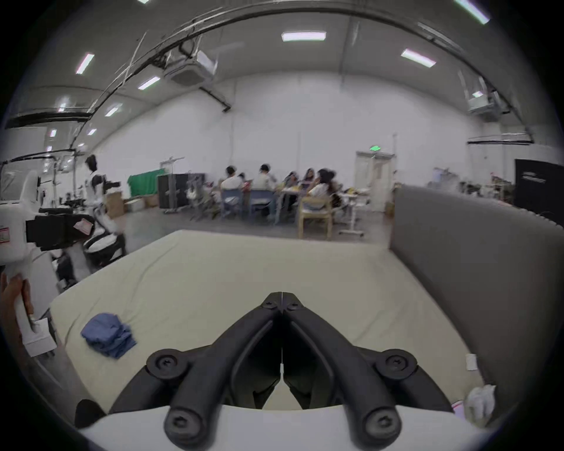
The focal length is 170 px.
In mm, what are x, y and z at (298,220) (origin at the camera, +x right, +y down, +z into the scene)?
(346, -104, 3414)

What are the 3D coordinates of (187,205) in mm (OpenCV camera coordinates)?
(-3434, -761, 5443)

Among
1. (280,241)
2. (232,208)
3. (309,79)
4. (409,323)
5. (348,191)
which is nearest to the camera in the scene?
(409,323)

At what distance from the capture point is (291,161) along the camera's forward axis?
576.2 cm

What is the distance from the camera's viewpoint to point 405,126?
460.7 centimetres

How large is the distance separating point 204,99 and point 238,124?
93.89 inches

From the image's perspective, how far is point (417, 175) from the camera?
5.038 meters

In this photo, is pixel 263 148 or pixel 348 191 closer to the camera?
pixel 348 191

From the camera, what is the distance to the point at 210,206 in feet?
14.206

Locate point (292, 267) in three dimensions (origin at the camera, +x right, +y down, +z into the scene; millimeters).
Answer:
(59, 241, 948)

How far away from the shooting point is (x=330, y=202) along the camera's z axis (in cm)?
298.5

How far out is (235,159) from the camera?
19.902ft

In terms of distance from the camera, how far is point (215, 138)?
5939 mm

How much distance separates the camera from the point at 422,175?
16.363ft

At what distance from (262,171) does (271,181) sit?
11.96 inches

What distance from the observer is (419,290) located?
2.096 feet

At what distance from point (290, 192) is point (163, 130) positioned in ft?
25.640

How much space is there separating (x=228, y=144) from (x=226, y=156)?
46.3 centimetres

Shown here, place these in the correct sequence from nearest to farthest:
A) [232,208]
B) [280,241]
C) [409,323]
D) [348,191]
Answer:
[409,323] < [280,241] < [348,191] < [232,208]

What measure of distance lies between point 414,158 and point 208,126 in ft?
27.938

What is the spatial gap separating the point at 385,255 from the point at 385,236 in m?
2.498

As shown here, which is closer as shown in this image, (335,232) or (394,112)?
(335,232)

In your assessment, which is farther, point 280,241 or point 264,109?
point 264,109
